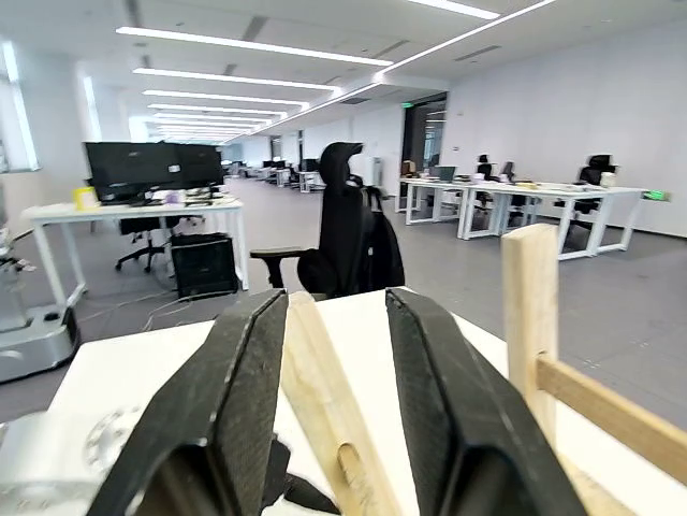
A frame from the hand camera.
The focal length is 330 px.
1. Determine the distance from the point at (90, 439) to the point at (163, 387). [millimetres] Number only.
455
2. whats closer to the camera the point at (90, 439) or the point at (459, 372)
point at (459, 372)
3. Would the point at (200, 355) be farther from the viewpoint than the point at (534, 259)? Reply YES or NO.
NO
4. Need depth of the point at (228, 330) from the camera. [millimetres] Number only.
70
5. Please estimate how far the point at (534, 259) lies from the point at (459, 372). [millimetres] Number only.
166
